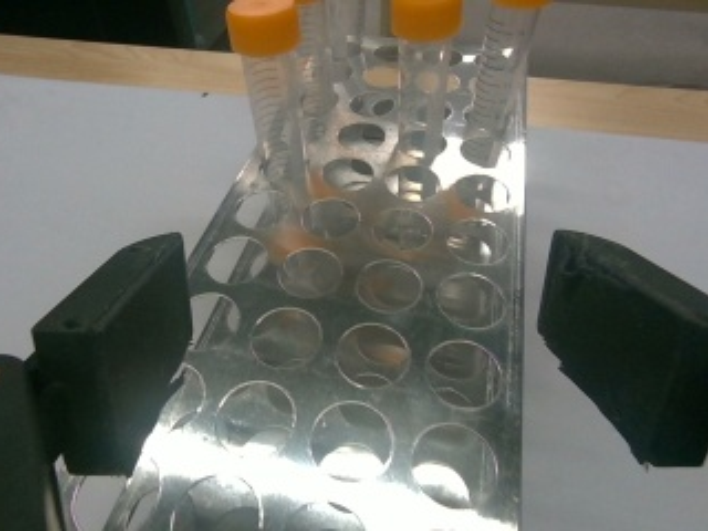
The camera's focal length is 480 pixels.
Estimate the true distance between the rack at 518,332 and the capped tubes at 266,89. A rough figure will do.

The distance separating the rack at 518,332 and the capped tubes at 266,89 is roughly 4 inches.

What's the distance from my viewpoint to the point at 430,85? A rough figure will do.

The point at 430,85 lies at roughly 6 inches from the camera.

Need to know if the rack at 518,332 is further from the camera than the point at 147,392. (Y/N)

Y.

